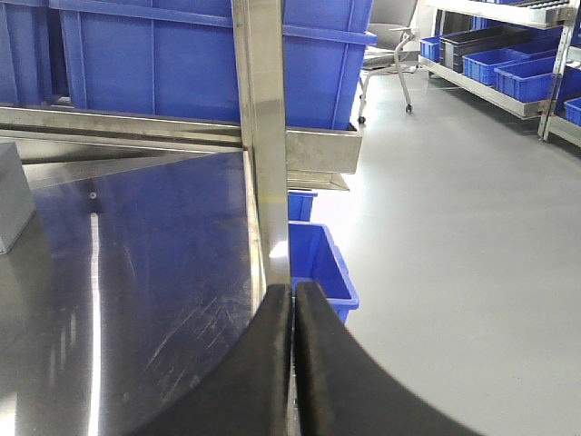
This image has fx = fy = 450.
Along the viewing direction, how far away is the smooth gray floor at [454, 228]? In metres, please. 1.922 m
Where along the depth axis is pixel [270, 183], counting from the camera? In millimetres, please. 680 mm
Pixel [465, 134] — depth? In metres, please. 2.978 m
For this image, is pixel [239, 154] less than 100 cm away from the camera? Yes
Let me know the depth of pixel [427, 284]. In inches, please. 62.3 in
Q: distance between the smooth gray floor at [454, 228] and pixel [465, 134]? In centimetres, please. 127.7 cm
